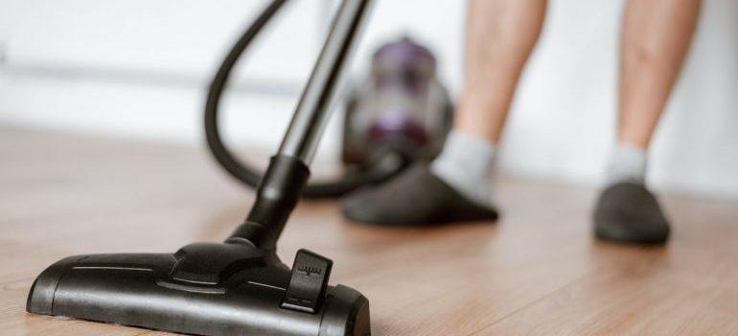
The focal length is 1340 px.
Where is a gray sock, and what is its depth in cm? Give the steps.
Location: (467, 166)
Endpoints: (451, 131), (485, 205)
Size in the image = √((485 − 451)² + (205 − 131)²) = 81 px
Real size ≈ 13.5 cm
Distance = focal length × real size / size in the image = 1340 × 13.5 / 81 = 223.3 cm
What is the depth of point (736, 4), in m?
2.811
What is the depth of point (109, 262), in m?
1.518
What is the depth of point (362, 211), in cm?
217.4
